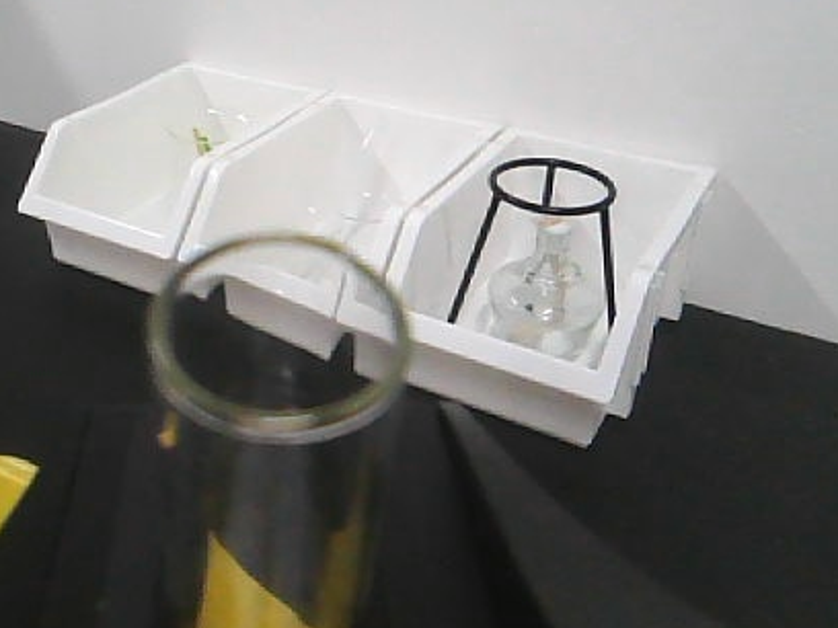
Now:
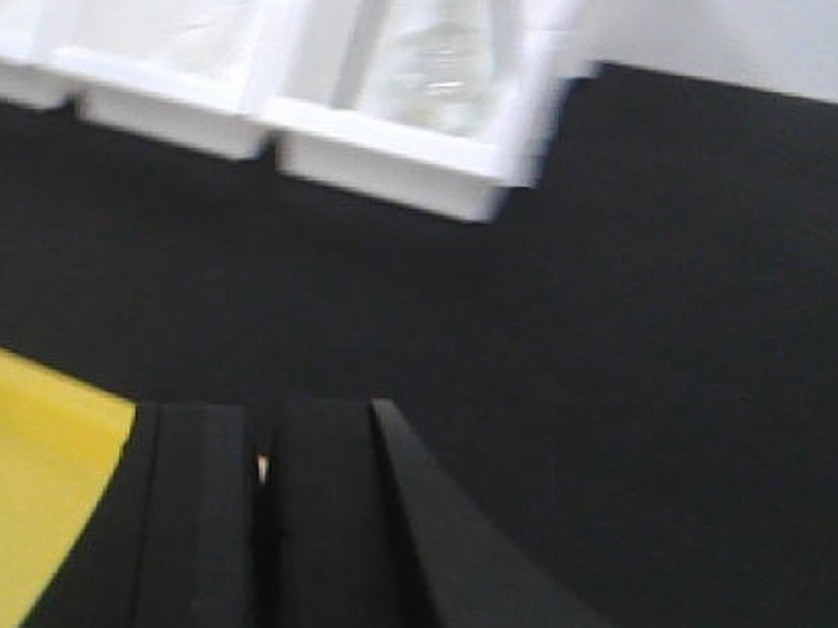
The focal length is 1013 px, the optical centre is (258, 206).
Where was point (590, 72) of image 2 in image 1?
[672, 313]
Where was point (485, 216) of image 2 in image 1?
[583, 440]
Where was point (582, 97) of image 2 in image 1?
[666, 335]
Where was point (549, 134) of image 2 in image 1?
[640, 367]
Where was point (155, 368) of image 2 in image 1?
hidden
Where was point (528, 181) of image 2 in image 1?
[622, 410]
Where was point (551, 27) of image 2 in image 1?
[649, 269]
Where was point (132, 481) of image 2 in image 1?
on the gripper
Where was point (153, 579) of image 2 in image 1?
on the gripper
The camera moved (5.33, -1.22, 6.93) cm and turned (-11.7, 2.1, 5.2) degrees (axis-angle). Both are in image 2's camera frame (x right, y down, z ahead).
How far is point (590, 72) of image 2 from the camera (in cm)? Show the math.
In image 1: (672, 313)
Lens distortion: small
Corrected for the turn = (672, 313) rotated by (11.7, -2.1, -5.2) degrees = (629, 70)
Disparity in x = 629 - 590 = 39 px
Pixels from centre = 629 - 258 = 371 px
Depth = (focal length × move right - pixels from centre × move ahead) / disparity = (1013 × 5.33 - 371 × 6.93) / 39 = (5399.29 - 2571.03) / 39 = 2828.26 / 39 = 72.5 cm
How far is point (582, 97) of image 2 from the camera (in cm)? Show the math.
In image 1: (666, 335)
Lens distortion: small
Corrected for the turn = (666, 335) rotated by (11.7, -2.1, -5.2) degrees = (623, 92)
Disparity in x = 623 - 582 = 41 px
Pixels from centre = 623 - 258 = 365 px
Depth = (focal length × move right - pixels from centre × move ahead) / disparity = (1013 × 5.33 - 365 × 6.93) / 41 = (5399.29 - 2529.45) / 41 = 2869.84 / 41 = 70.0 cm
